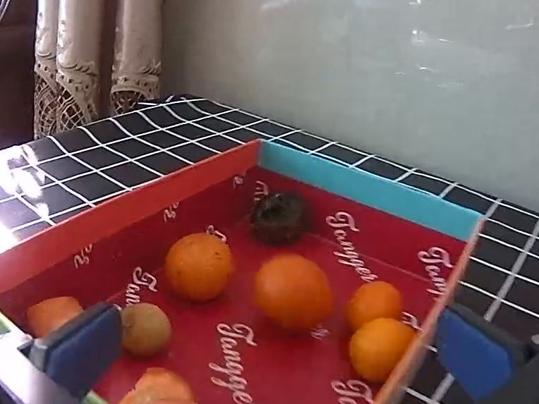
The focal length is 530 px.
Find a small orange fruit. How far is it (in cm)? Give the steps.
Location: (197, 262)
Endpoints: (182, 298), (213, 236)
Apparent size = sqrt((213 - 182)^2 + (298 - 236)^2) = 69 px
Physical size: about 3.8 cm
Depth = focal length * physical size / apparent size = 530 * 3.8 / 69 = 29.2 cm
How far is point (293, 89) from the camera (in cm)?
61.4
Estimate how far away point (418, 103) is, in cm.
52.9
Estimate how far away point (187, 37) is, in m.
0.694
